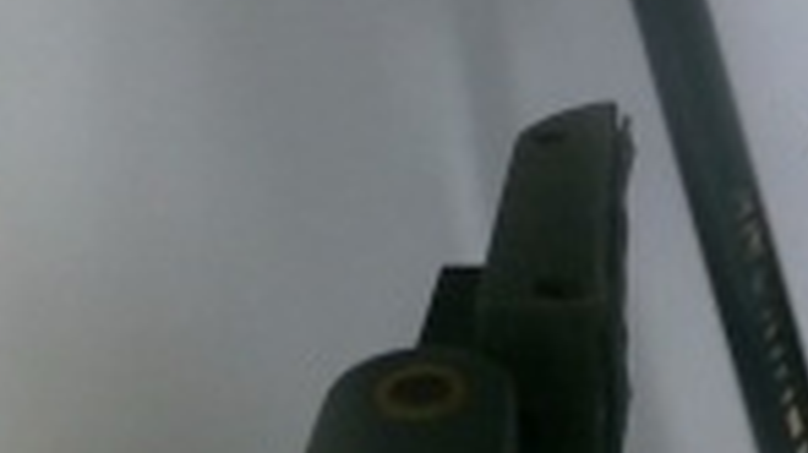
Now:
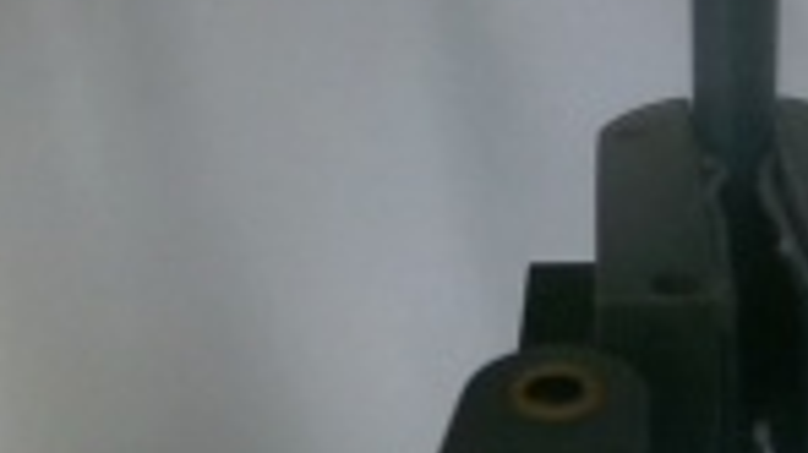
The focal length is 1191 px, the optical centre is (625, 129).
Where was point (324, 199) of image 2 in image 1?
out of view
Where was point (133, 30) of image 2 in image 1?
out of view
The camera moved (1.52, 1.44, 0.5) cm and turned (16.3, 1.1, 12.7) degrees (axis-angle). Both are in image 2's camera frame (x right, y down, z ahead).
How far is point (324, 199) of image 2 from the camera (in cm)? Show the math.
Match in image 1: out of view, so can't triangulate
Estimated depth ≈ 20.0 cm
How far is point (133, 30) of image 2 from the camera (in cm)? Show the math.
Match in image 1: out of view, so can't triangulate
Estimated depth ≈ 22.5 cm
